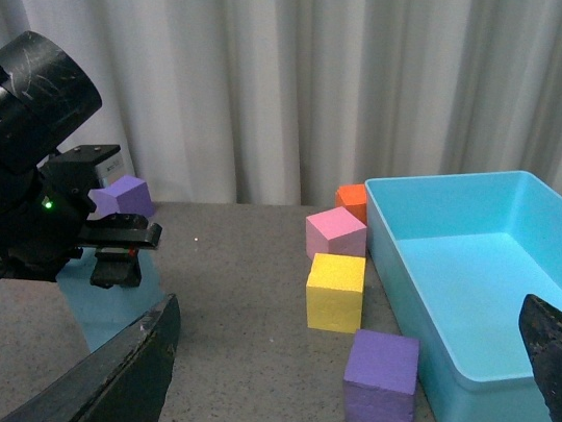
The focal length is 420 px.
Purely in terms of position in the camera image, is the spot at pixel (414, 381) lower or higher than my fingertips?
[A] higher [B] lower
[B] lower
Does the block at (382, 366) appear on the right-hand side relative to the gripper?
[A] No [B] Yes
[B] Yes
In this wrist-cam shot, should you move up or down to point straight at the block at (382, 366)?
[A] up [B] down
[B] down
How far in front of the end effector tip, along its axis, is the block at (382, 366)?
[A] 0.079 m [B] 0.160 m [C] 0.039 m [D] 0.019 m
[B] 0.160 m
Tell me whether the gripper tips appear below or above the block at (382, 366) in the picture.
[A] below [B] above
[B] above
